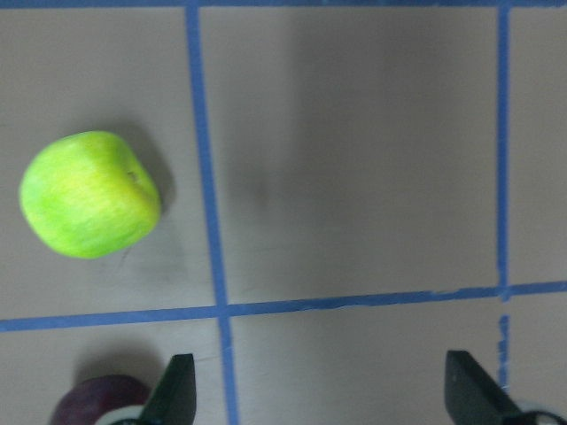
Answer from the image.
### Would you say the lime green apple near (x=89, y=198) is left or right of the gripper? Use a full sentence.
The lateral correction needed for the lime green apple near (x=89, y=198) is to the left.

### How far is the dark purple apple near (x=97, y=396) from the fingertips, broken down into sideways, up-down and forward-back? Use a full sentence.
To bring the fingertips to the dark purple apple near (x=97, y=396), the gripper must move 145 millimeters to the left, 84 millimeters down and 118 millimeters forward.

### What is the remaining forward travel for the fingers to reach the lime green apple near (x=89, y=198)? Use a full sentence.
The axial distance from the jaws to the lime green apple near (x=89, y=198) is 83 millimeters.

